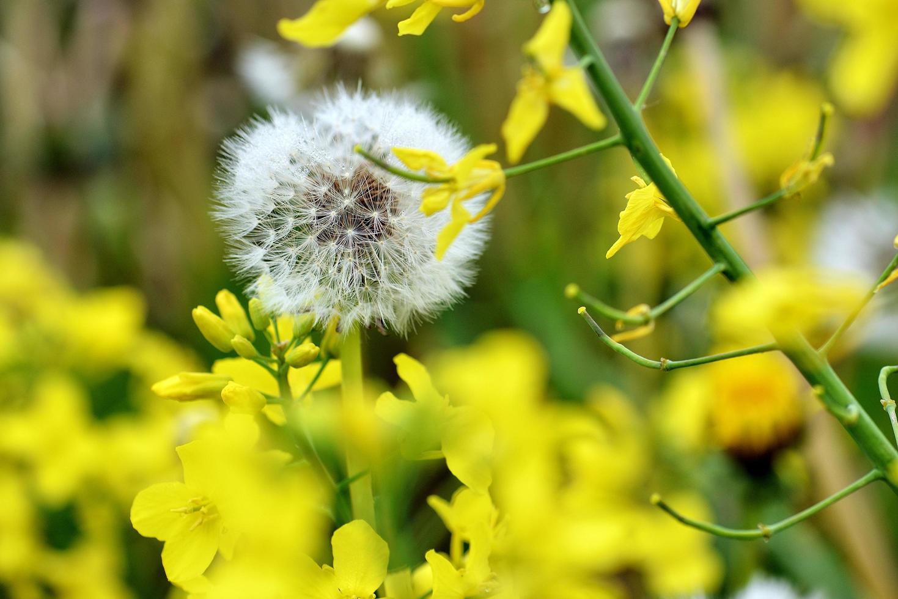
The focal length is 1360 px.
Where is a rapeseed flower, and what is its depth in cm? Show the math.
Location: (456, 186)
Endpoints: (403, 147), (483, 216)
Apparent span = √((483 - 403)² + (216 - 147)²) = 106 px
Physical span ≈ 1.6 cm
Depth = focal length · physical span / apparent span = 1360 · 1.6 / 106 = 20.5 cm
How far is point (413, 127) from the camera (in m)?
0.250
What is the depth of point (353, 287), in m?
0.239
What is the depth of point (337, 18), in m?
0.198
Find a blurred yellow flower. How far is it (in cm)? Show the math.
Location: (786, 304)
Endpoints: (714, 317), (863, 292)
Apparent span = √((863 - 714)² + (317 - 292)²) = 151 px
Physical span ≈ 2.1 cm
Depth = focal length · physical span / apparent span = 1360 · 2.1 / 151 = 18.9 cm
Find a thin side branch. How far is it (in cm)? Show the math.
Location: (768, 527)
Endpoints: (667, 513), (883, 477)
Apparent span = √((883 - 667)² + (513 - 477)²) = 219 px
Physical span ≈ 3.3 cm
Depth = focal length · physical span / apparent span = 1360 · 3.3 / 219 = 20.5 cm
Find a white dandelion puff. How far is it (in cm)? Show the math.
Location: (343, 213)
Endpoints: (224, 145), (470, 283)
Apparent span = √((470 - 224)² + (283 - 145)²) = 282 px
Physical span ≈ 5.1 cm
Depth = focal length · physical span / apparent span = 1360 · 5.1 / 282 = 24.6 cm
